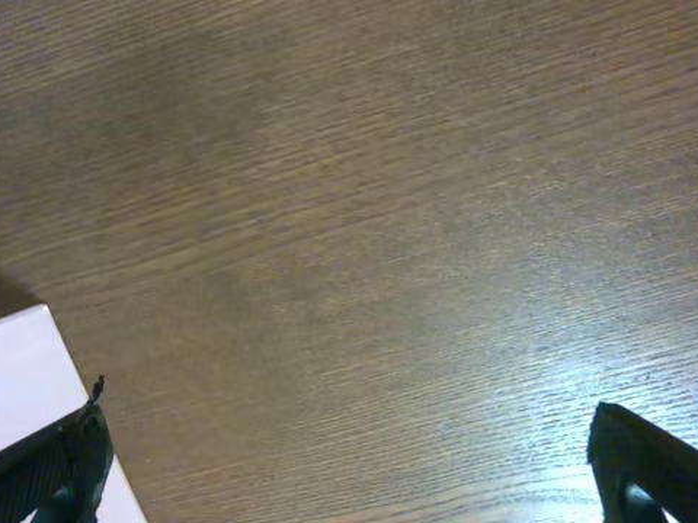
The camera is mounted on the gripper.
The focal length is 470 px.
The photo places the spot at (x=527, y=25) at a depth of 0.21m.
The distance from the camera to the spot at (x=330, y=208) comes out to 0.22m.
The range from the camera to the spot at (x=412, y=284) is 0.23m.
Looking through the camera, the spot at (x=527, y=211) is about 0.22m away.
